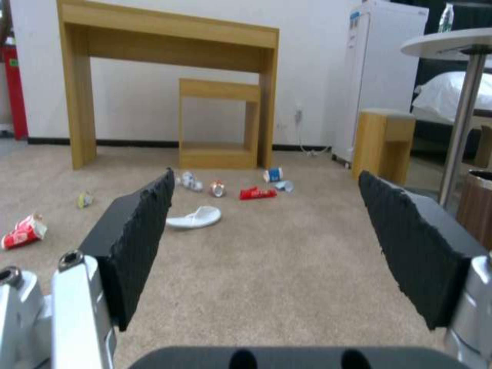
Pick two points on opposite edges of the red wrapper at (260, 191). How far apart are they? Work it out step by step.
Physical size ≈ 21.1 cm
Endpoints: (240, 194), (275, 190)
Apparent size = √((275 - 240)² + (194 - 190)²) = 35 px
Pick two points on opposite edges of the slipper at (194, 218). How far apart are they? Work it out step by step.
Physical size ≈ 22.9 cm
Endpoints: (172, 226), (220, 210)
Apparent size = √((220 - 172)² + (226 - 210)²) = 51 px
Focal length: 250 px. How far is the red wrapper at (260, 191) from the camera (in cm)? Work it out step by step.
Distance = focal length · physical size / apparent size = 250 · 21.1 / 35 = 150.7 cm
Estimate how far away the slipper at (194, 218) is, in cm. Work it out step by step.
Distance = focal length · physical size / apparent size = 250 · 22.9 / 51 = 112.3 cm
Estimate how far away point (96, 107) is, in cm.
208.1
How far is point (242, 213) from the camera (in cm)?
122.6
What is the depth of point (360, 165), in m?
1.822
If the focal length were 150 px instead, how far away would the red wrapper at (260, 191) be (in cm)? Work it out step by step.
Distance = focal length · physical size / apparent size = 150 · 21.1 / 35 = 90.4 cm
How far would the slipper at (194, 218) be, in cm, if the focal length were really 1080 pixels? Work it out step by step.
Distance = focal length · physical size / apparent size = 1080 · 22.9 / 51 = 484.9 cm
